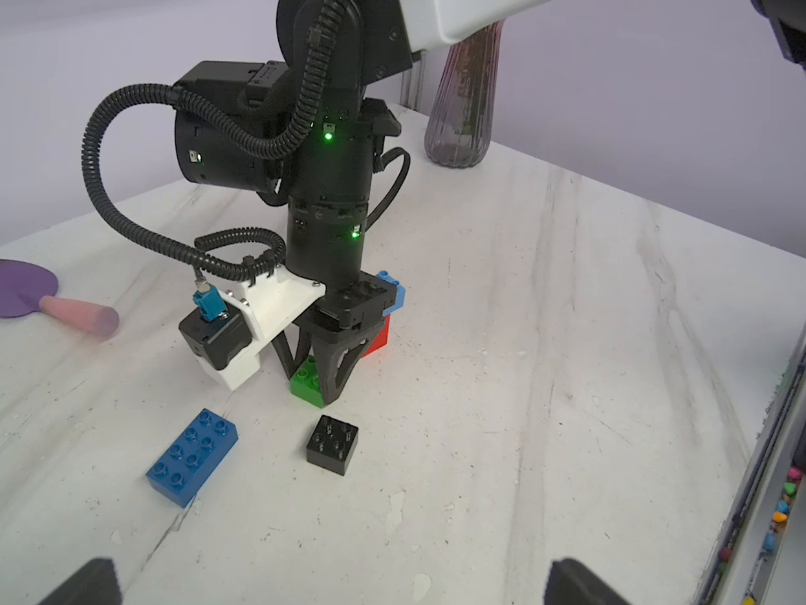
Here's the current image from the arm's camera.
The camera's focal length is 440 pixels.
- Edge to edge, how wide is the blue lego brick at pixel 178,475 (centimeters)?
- 3.5 centimeters.
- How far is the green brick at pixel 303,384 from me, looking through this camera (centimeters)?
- 37.6 centimeters.
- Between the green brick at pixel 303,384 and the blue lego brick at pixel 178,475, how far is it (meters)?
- 0.119 meters.
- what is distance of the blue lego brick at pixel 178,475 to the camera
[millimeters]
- 316 millimeters.
